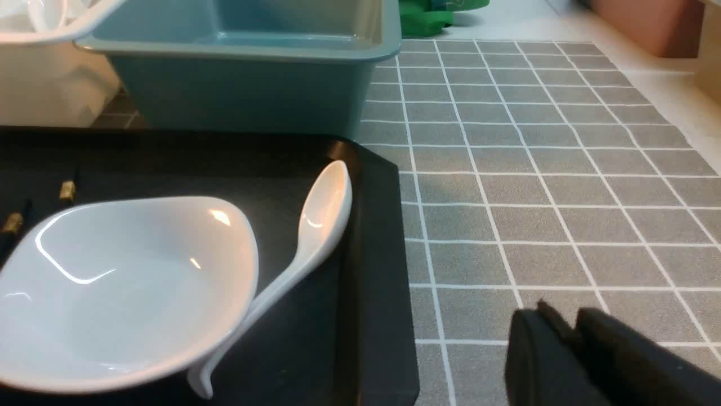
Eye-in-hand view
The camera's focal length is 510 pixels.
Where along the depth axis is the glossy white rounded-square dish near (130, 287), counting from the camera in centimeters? Maybe 29.1 centimetres.
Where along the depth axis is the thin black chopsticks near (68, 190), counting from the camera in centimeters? Maybe 36.3 centimetres.
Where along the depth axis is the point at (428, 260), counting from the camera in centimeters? Maybe 33.7 centimetres.
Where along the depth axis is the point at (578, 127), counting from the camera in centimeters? Maybe 48.5 centimetres.
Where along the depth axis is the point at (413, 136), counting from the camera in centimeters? Maybe 45.7 centimetres.
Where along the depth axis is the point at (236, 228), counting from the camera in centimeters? Maybe 29.9 centimetres.
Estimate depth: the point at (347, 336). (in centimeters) I'd estimate 26.6 centimetres.
